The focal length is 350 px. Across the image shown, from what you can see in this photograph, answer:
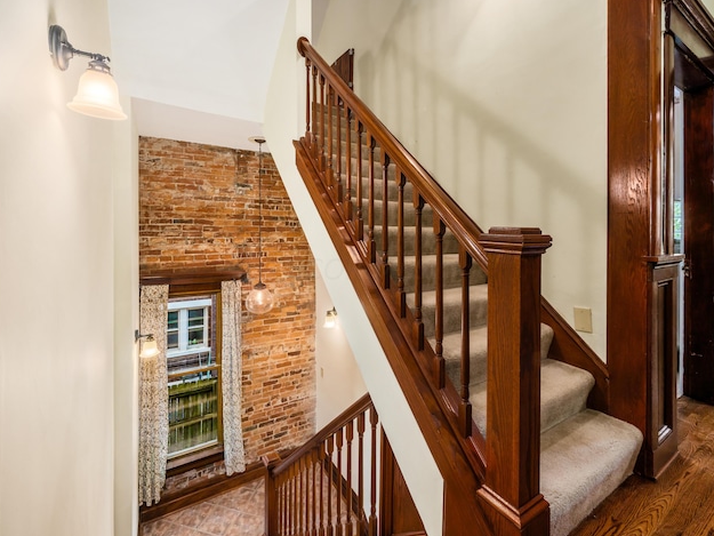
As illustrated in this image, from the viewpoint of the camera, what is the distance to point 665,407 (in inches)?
64.9

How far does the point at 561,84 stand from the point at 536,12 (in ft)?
1.65

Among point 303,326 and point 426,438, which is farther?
point 303,326

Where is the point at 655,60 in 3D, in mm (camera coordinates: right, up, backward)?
(1301, 907, -1548)

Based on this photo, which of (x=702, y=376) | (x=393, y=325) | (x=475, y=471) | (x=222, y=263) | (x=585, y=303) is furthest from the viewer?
(x=222, y=263)

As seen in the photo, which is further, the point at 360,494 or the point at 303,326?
the point at 303,326

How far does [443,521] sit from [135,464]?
3.08 meters

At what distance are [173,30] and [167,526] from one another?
4670 mm

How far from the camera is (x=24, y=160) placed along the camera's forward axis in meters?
0.81

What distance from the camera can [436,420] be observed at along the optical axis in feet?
4.26

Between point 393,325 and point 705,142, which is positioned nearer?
point 393,325

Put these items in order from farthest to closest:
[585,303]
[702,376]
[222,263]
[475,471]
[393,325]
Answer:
[222,263] → [702,376] → [585,303] → [393,325] → [475,471]

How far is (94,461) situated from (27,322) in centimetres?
114

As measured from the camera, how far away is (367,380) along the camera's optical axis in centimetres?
174

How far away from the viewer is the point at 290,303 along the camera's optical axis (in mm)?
4790

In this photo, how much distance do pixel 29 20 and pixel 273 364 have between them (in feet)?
14.1

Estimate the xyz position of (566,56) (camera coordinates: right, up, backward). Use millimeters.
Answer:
(1129, 1140, -1915)

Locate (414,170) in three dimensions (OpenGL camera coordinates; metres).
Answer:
(0.22, 0.37, -1.37)

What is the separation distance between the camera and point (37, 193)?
0.89m

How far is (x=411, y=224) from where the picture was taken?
8.15 ft

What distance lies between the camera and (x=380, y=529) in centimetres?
239

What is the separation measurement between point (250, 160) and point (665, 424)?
4424 mm

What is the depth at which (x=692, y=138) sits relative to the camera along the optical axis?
2113 mm
